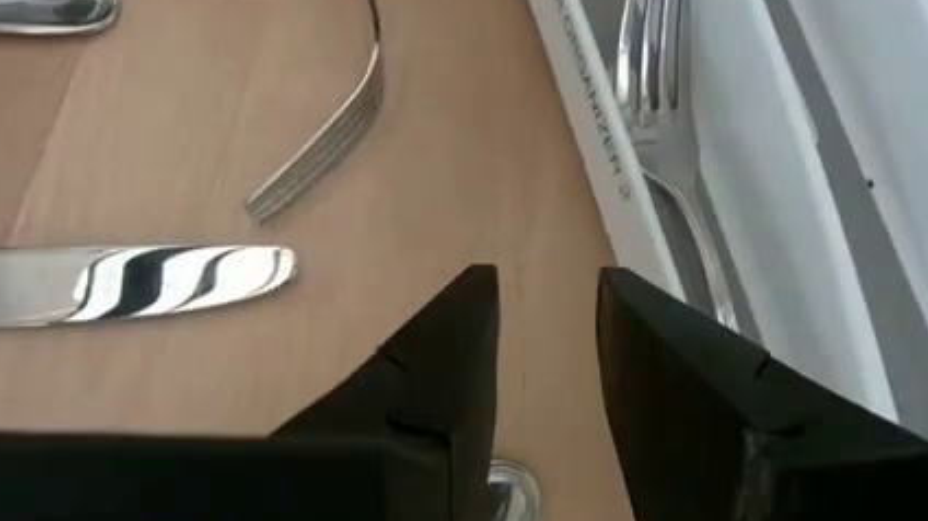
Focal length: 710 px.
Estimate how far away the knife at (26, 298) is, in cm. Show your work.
True span ≈ 1.9 cm
Endpoints: (25, 251), (27, 325)
Span in pixels = sqrt((27 - 25)^2 + (325 - 251)^2) = 74 px
Depth = focal length * true span / span in pixels = 710 * 1.9 / 74 = 18.2 cm
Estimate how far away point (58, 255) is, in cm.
18.5
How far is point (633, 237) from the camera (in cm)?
18.8
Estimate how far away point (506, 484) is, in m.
0.194
